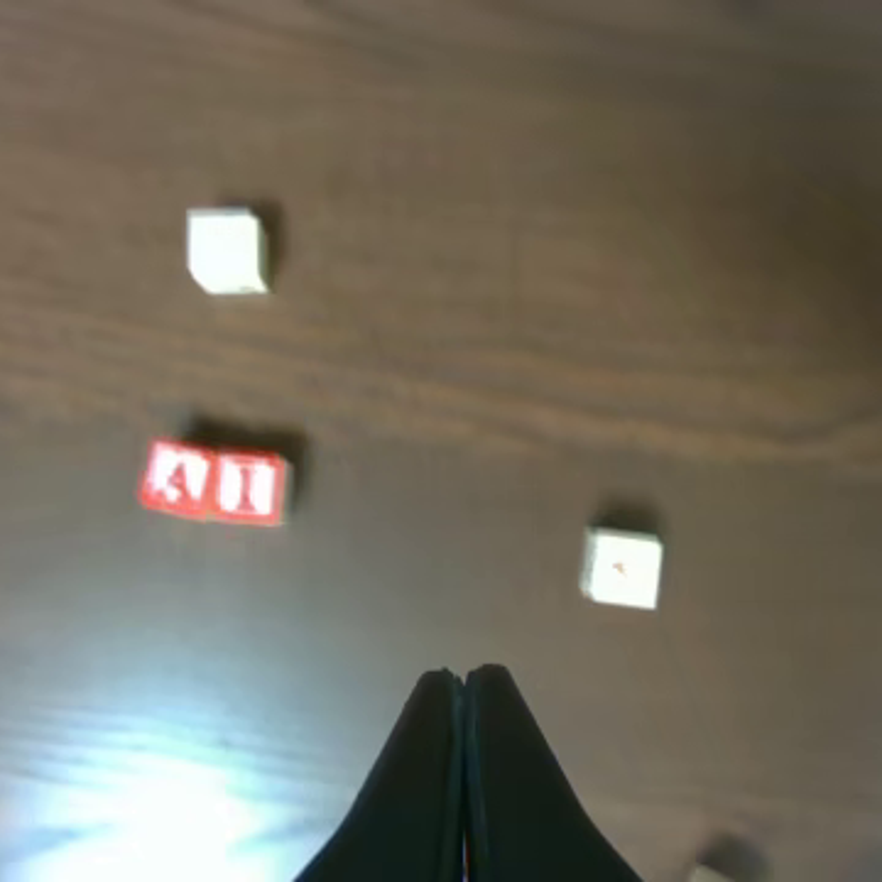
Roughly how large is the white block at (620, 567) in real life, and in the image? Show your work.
Physical span ≈ 3.5 cm
Endpoints: (584, 563), (659, 573)
Span in pixels = √((659 - 584)² + (573 - 563)²) = 76 px
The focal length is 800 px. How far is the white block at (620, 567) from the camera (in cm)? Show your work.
Distance from the camera = focal length · physical span / span in pixels = 800 · 3.5 / 76 = 36.8 cm
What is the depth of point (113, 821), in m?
0.38
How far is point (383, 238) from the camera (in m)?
0.41
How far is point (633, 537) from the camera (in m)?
0.38
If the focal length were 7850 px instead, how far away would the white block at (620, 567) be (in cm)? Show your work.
Distance from the camera = focal length · physical span / span in pixels = 7850 · 3.5 / 76 = 361.5 cm
